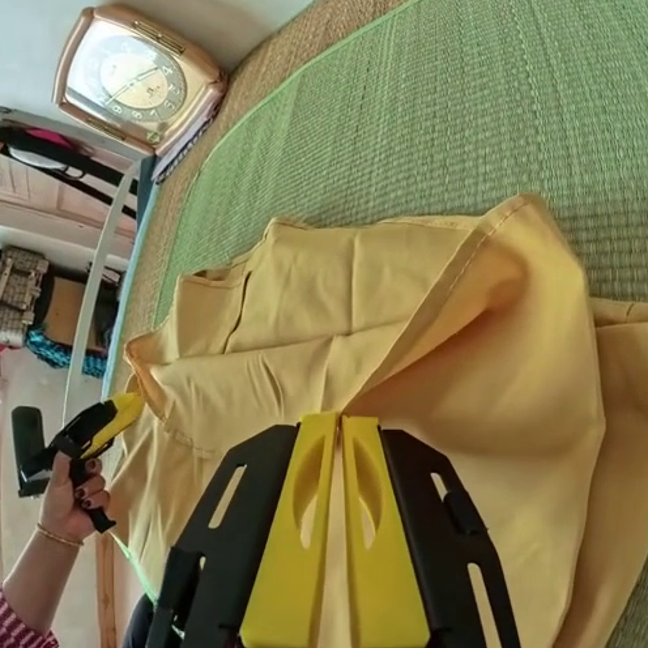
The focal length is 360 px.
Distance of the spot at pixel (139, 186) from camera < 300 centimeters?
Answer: yes
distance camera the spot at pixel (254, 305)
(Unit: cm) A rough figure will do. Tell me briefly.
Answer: 37 centimeters.
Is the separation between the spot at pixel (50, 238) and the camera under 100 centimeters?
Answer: no
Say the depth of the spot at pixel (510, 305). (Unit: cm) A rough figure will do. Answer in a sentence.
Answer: It's 17 centimeters away.
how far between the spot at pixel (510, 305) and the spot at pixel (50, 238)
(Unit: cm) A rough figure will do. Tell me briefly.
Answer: Roughly 246 centimeters in a straight line.
